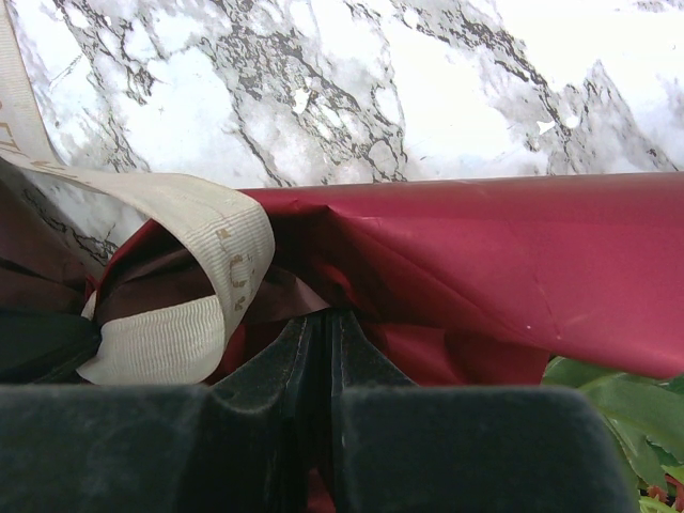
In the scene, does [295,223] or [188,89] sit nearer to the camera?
[295,223]

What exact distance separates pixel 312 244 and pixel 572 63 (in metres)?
0.110

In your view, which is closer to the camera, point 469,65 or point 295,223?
point 295,223

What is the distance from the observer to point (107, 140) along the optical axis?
154mm

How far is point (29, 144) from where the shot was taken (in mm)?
155

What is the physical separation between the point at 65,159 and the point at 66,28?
0.046 m

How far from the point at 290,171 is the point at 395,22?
0.207 ft

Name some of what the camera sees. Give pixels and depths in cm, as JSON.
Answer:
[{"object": "maroon sheet", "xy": [502, 268], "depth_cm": 10.0}]

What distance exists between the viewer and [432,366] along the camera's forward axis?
4.92 inches

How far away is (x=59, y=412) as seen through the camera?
0.032 m

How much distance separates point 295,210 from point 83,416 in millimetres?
87

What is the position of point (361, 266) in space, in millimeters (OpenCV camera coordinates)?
(5, 2, 119)

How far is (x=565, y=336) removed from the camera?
96mm

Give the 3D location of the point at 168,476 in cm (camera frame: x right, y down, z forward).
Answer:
(-1.2, 1.5, 2.9)

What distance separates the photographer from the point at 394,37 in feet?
0.474

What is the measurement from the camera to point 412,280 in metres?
0.111

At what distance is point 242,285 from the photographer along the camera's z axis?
0.352ft

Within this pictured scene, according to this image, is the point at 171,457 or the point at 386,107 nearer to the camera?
the point at 171,457
